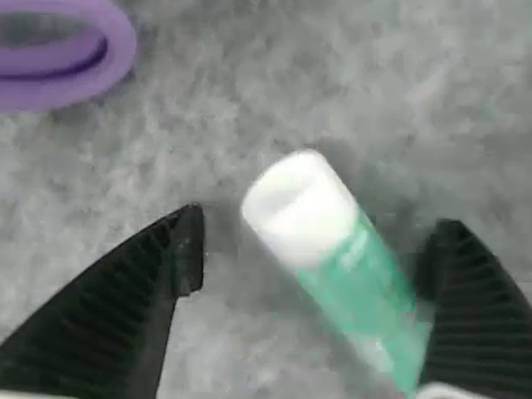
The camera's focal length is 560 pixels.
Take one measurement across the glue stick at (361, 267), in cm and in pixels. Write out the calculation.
Actual size ≈ 1.9 cm
Endpoints: (316, 302), (389, 247)
Size in pixels = sqrt((389 - 316)^2 + (302 - 247)^2) = 91 px
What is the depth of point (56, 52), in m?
0.10
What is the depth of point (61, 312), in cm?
9.2
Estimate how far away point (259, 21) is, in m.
0.11
